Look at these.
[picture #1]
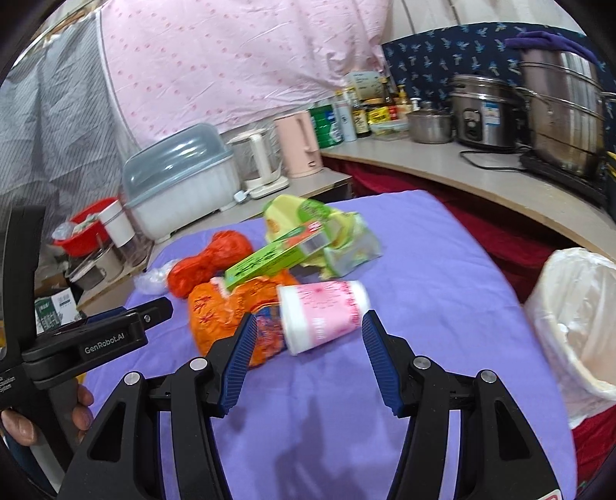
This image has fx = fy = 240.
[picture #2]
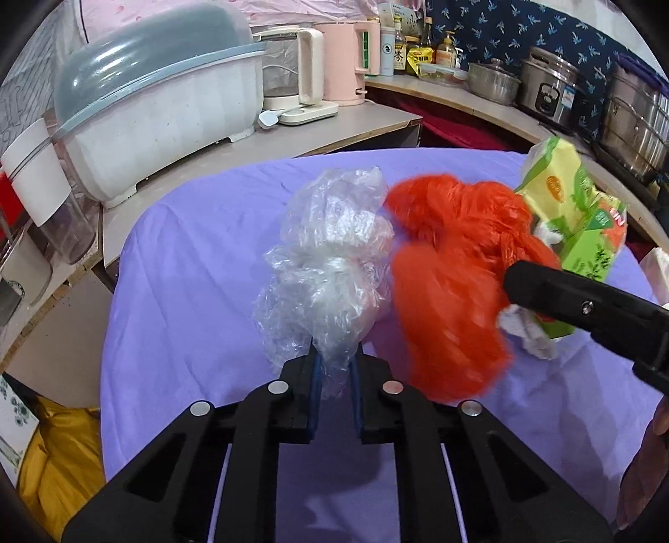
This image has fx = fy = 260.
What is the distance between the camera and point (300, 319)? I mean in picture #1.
The camera is 21.4 cm from point (300, 319).
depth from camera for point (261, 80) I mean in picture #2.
Looks like 35.9 cm.
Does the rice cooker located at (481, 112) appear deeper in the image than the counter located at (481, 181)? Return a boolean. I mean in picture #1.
true
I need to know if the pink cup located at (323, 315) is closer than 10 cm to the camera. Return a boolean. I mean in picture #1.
false
